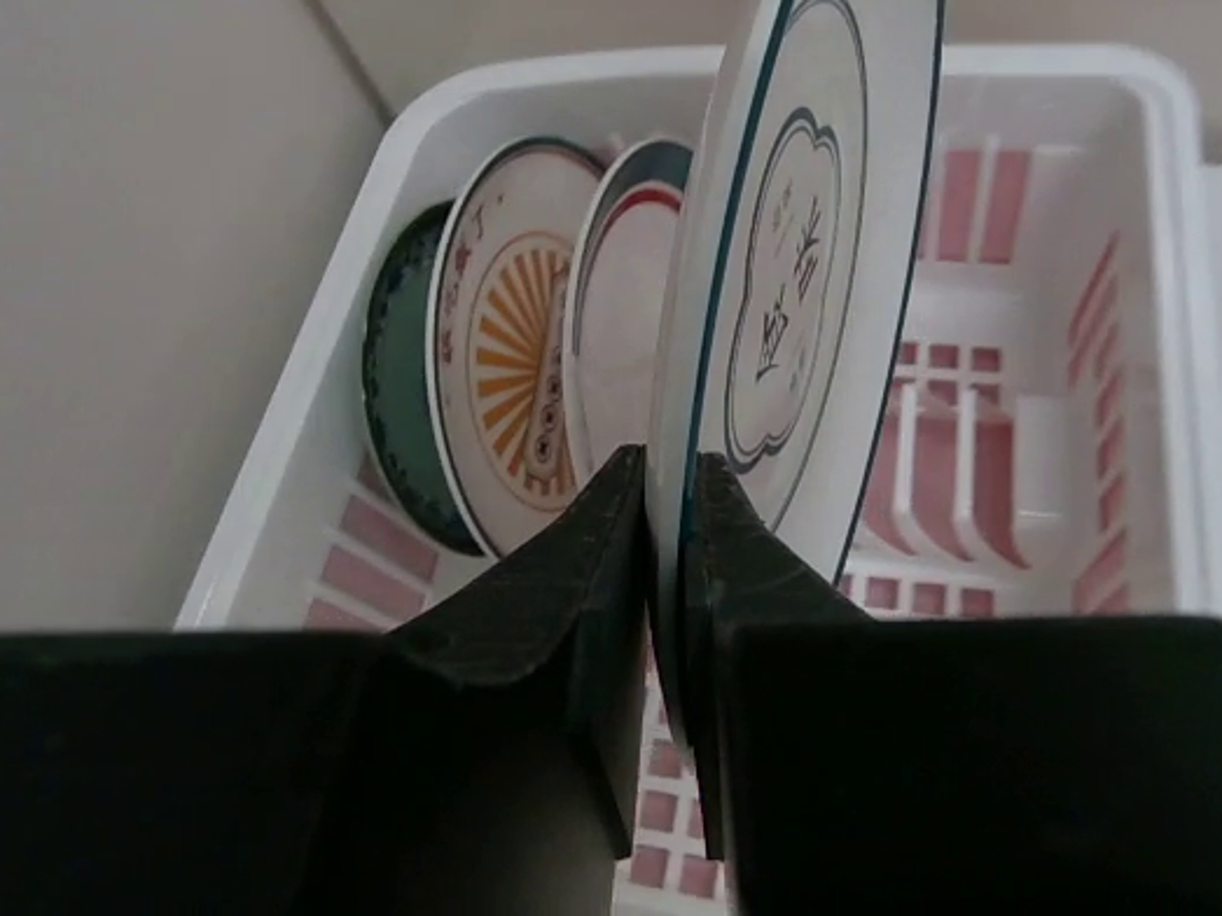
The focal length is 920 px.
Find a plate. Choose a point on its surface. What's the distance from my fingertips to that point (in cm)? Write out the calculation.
Where the fingertips would meet: pixel (667, 468), depth: about 14.9 cm
Plate: pixel (501, 267), depth: about 33.7 cm
Forward = object depth - fingertip depth = 33.7 - 14.9 = 18.8 cm
Right of the fingertips: about -6.9 cm
Down from the fingertips: about -5.3 cm
Distance = sqrt(forward^2 + right^2 + down^2) = sqrt(18.8^2 + (-6.9)^2 + (-5.3)^2) = 20.7 cm
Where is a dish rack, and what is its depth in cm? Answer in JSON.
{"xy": [1052, 477], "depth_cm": 35.3}
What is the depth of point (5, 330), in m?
0.39
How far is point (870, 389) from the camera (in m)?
0.26
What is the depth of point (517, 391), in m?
0.34
